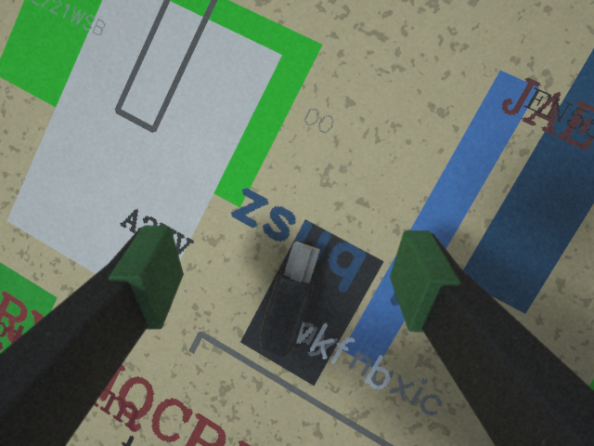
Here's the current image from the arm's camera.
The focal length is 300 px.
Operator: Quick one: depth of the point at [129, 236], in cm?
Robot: 15.0
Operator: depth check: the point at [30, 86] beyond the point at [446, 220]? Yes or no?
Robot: Yes
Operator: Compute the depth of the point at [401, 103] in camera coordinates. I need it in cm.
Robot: 13.2
